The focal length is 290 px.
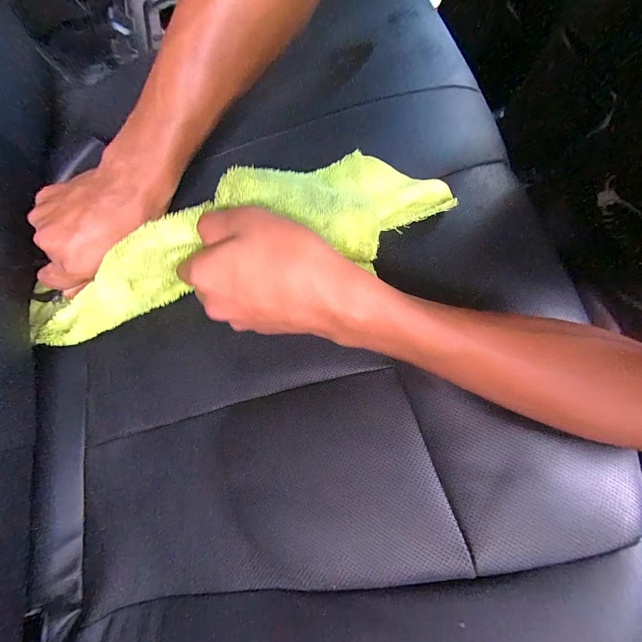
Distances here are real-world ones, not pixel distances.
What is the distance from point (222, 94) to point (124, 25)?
55.1 centimetres

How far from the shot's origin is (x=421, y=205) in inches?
10.50

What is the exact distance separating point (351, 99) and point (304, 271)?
23.6 centimetres

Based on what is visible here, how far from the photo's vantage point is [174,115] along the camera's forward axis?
231mm

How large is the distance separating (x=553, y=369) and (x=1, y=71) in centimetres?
61.2

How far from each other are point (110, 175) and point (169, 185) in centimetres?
4.4

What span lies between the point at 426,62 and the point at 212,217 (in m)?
0.298

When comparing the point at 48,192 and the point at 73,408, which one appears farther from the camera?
the point at 73,408

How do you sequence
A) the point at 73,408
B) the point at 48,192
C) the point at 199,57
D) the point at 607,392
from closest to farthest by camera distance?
the point at 607,392 < the point at 199,57 < the point at 48,192 < the point at 73,408

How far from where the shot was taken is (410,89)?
299mm

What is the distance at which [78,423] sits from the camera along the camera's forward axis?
0.270 m

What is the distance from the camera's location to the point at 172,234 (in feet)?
0.689

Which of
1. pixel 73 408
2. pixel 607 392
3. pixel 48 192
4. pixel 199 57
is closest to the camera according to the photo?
pixel 607 392

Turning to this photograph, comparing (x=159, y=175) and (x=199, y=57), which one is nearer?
(x=199, y=57)

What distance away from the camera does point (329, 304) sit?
170 mm

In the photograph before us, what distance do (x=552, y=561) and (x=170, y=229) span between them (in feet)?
1.131

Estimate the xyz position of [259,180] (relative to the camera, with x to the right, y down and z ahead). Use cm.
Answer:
(-4.6, -10.5, 21.7)

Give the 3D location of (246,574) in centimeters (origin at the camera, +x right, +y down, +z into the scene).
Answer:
(-5.7, 19.5, 22.4)

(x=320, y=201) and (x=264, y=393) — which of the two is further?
(x=264, y=393)

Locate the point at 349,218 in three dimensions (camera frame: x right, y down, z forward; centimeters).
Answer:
(2.2, -7.9, 22.6)

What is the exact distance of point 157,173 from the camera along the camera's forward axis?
0.832 ft

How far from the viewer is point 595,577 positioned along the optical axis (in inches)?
7.36

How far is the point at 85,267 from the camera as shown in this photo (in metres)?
0.247
